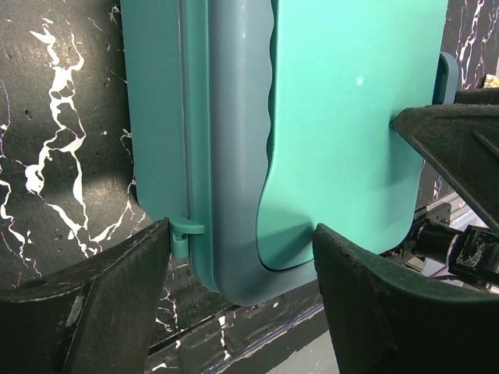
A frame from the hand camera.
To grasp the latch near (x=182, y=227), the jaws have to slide left.
